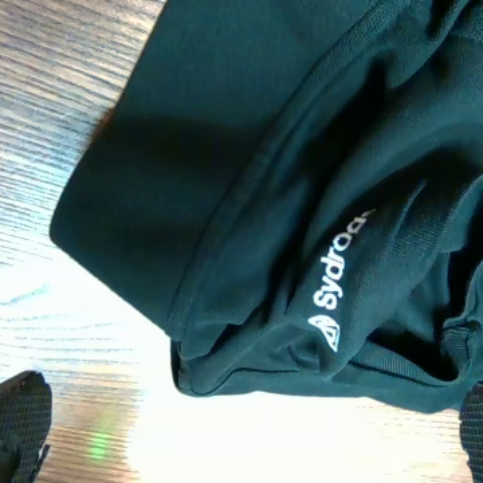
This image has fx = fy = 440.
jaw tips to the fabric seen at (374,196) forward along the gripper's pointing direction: 2.8 inches
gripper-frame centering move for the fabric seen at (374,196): 1.6 inches right and 0.8 inches up
